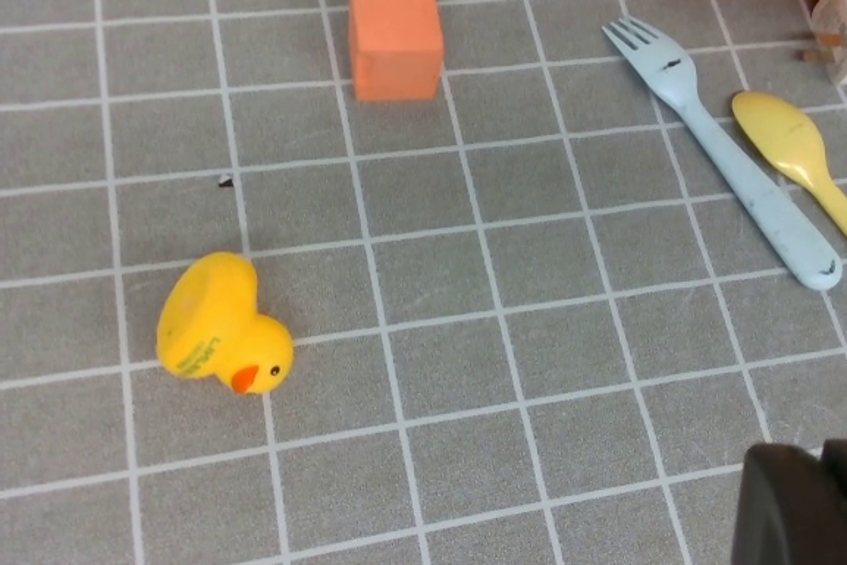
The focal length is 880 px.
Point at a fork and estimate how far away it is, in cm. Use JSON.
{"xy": [661, 60], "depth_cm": 42.6}
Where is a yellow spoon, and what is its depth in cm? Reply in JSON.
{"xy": [784, 134], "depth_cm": 41.9}
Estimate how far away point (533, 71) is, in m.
0.423
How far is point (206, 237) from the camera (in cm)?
36.7
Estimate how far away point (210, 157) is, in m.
0.382
